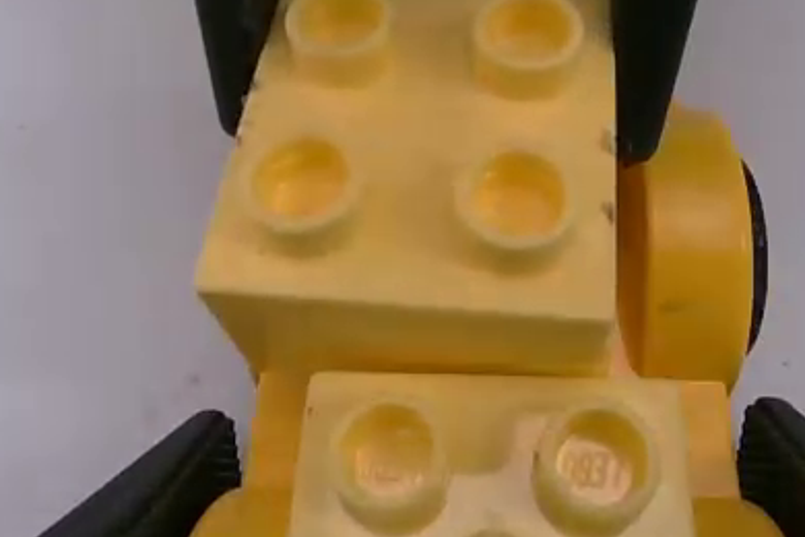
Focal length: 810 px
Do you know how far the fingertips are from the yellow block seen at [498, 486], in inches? The gap is 1.2 in.
